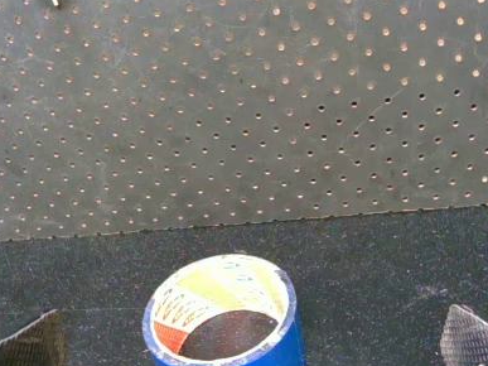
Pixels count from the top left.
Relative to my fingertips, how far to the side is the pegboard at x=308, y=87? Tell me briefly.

Roughly 3.8 centimetres to the right.

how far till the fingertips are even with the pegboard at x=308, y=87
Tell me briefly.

25.0 centimetres.

